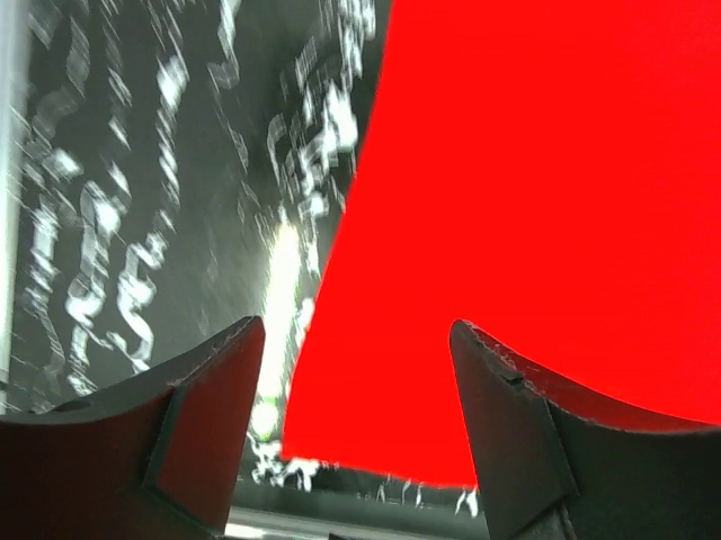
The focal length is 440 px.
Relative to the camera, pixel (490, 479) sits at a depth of 10.7 cm.
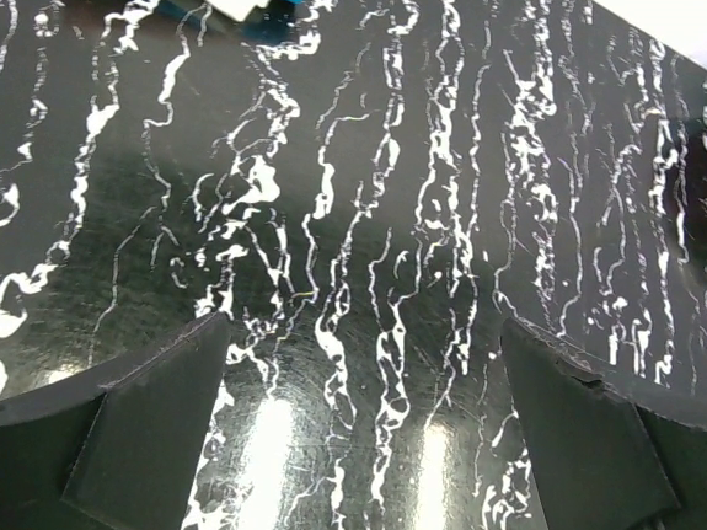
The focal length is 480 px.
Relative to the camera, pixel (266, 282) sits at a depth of 37.4 cm.
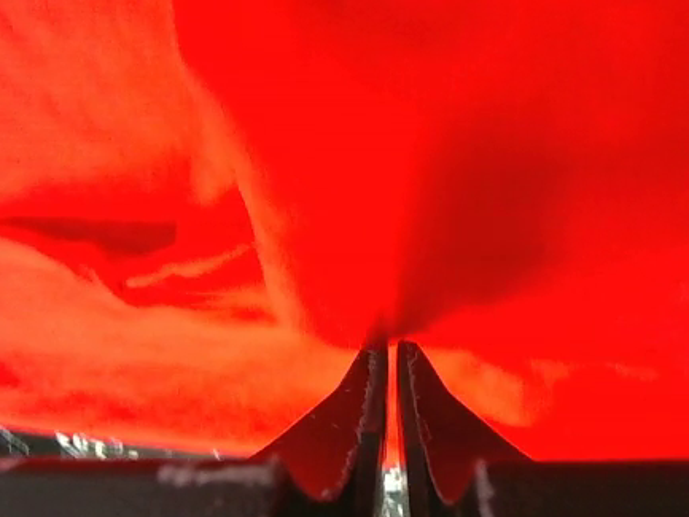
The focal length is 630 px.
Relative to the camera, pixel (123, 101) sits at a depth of 14.6 cm.
